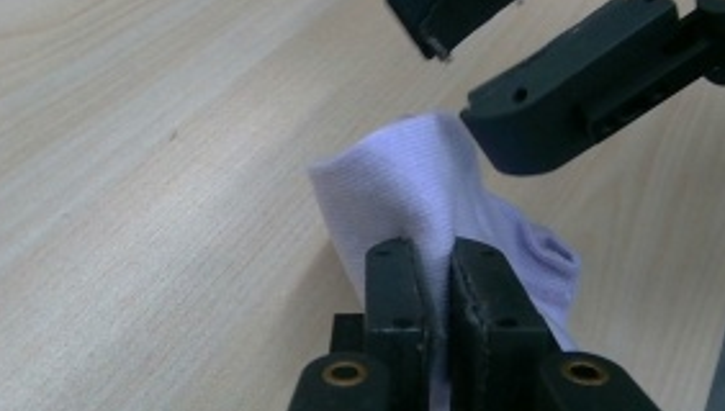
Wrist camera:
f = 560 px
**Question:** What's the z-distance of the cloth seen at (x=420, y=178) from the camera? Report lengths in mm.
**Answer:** About 85 millimetres.

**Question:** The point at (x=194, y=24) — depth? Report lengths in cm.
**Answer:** About 19.4 centimetres.

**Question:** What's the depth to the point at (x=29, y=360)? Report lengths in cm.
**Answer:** About 13.1 centimetres.

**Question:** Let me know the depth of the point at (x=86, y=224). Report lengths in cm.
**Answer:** About 15.0 centimetres.

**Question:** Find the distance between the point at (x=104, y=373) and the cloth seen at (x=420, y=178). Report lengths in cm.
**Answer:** About 9.7 centimetres.

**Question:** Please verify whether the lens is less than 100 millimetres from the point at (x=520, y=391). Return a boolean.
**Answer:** True

